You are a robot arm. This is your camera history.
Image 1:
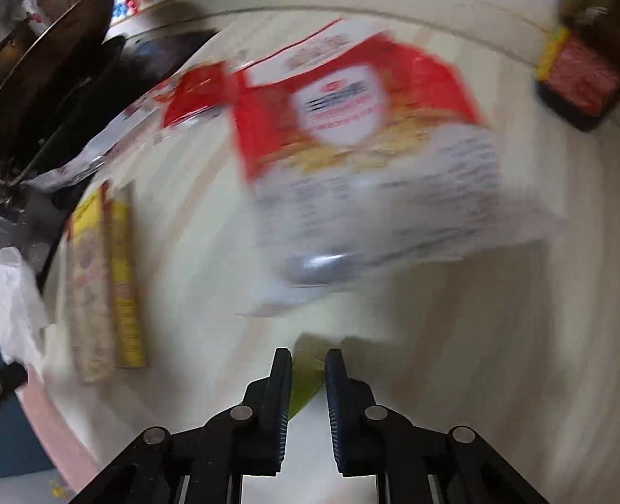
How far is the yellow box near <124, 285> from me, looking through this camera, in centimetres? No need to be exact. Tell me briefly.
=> Roughly 16 cm from the viewpoint.
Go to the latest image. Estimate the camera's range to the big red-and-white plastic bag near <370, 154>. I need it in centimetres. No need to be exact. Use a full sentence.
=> The big red-and-white plastic bag near <370, 154> sits about 15 cm away.
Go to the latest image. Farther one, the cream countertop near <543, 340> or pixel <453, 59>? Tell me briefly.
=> The farther one is pixel <453, 59>.
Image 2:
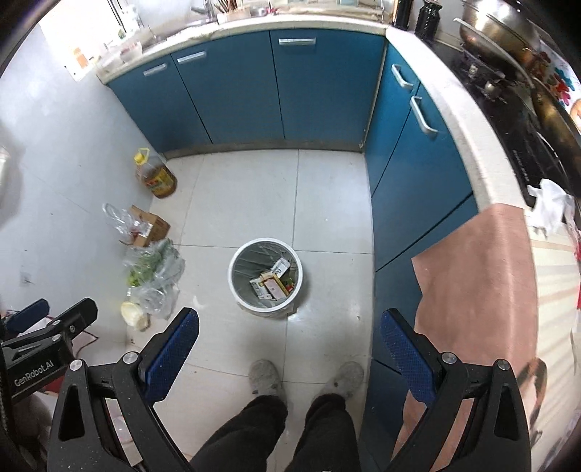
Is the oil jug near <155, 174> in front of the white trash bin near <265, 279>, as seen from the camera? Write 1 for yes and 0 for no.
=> 0
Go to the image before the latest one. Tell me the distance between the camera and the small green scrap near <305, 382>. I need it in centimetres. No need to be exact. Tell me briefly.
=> It's about 12 cm away.
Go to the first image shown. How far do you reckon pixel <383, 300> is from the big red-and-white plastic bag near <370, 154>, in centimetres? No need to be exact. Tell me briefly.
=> Estimated: 8 cm.
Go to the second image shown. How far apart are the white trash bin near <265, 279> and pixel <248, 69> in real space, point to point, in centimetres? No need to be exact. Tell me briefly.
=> 86 cm
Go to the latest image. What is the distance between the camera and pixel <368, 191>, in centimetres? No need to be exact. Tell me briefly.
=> Roughly 108 cm from the viewpoint.
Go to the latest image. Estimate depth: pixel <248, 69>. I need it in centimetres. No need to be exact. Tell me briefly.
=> Its depth is about 68 cm.
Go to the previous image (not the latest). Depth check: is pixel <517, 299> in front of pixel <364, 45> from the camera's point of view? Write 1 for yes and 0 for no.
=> 1
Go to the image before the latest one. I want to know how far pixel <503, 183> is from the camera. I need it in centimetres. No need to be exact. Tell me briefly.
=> About 14 cm from the camera.
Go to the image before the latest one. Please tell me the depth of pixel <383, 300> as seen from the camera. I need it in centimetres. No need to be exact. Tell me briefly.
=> Roughly 14 cm from the viewpoint.
